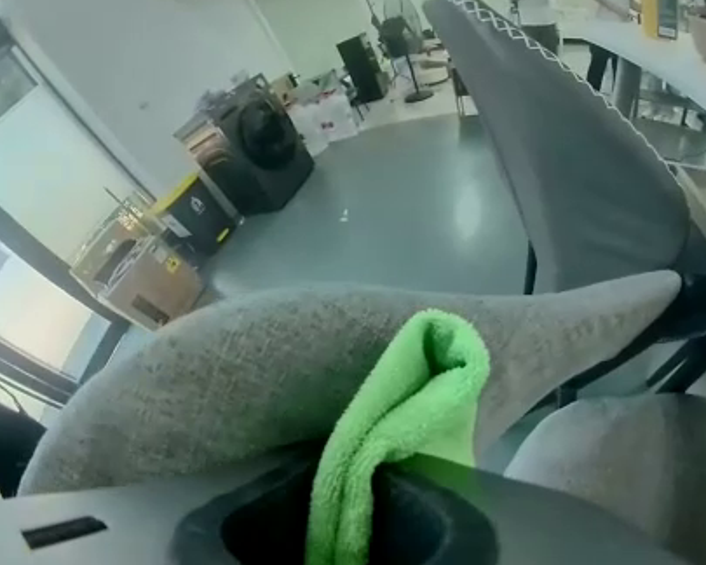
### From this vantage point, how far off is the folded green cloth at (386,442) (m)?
Depth: 0.085m.

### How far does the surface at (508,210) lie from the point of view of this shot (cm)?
109.8cm or so.

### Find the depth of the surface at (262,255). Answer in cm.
Maybe 158.6cm.

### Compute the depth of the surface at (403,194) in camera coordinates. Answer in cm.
Close to 144.7cm.

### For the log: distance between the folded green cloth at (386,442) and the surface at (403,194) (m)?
1.494m or so.

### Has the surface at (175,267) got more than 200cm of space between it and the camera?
no

